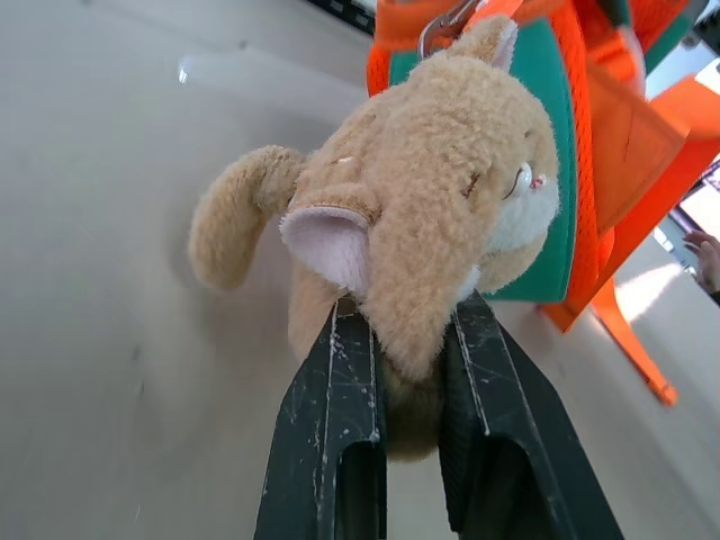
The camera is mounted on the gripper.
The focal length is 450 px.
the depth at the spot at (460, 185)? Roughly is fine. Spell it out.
Seventy-three millimetres.

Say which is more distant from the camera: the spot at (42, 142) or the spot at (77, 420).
The spot at (42, 142).

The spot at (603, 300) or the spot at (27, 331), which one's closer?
The spot at (27, 331).

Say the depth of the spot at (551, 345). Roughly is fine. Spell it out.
Two hundred forty-nine millimetres.

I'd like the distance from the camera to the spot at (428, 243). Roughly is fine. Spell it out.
Seventy-one millimetres.

